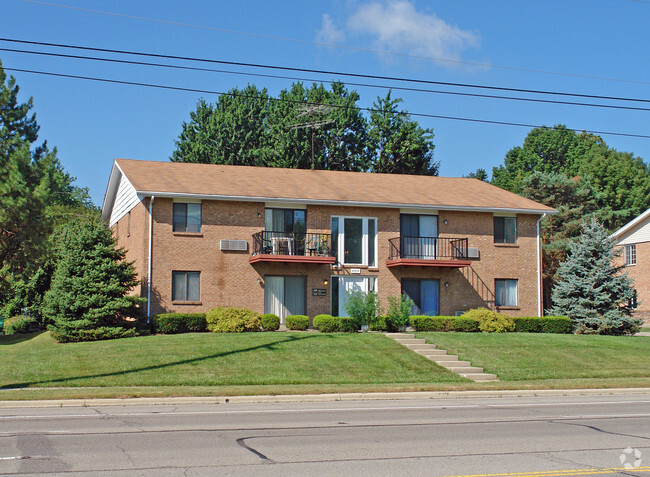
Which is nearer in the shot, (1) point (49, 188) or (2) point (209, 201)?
(2) point (209, 201)

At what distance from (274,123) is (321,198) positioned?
87.9 ft

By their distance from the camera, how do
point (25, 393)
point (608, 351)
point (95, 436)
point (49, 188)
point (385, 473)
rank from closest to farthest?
1. point (385, 473)
2. point (95, 436)
3. point (25, 393)
4. point (608, 351)
5. point (49, 188)

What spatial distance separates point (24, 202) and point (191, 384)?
23.6 m

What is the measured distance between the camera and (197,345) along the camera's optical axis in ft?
79.3

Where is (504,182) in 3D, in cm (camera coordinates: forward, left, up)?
(7800, -1977, 617)

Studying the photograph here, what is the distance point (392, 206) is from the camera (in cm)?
3269

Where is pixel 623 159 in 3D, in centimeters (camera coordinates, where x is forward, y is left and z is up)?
(6919, -2916, 772)

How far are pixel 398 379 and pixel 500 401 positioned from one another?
384 cm

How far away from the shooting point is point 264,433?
11594 millimetres

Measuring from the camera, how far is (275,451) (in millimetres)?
9906

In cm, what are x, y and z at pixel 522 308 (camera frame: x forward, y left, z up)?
(3444, -960, -340)

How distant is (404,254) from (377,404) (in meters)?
16.5

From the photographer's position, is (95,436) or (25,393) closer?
(95,436)

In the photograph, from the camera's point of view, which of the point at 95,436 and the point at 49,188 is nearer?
the point at 95,436

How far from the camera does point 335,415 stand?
47.0 ft

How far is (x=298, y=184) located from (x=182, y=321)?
9.61 m

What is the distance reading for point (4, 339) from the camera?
35.6 metres

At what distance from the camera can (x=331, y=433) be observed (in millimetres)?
11641

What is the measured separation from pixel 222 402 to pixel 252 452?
7277 millimetres

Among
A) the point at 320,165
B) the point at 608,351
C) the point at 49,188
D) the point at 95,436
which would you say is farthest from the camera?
the point at 320,165

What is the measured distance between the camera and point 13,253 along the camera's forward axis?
4038 cm

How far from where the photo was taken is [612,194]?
216 feet
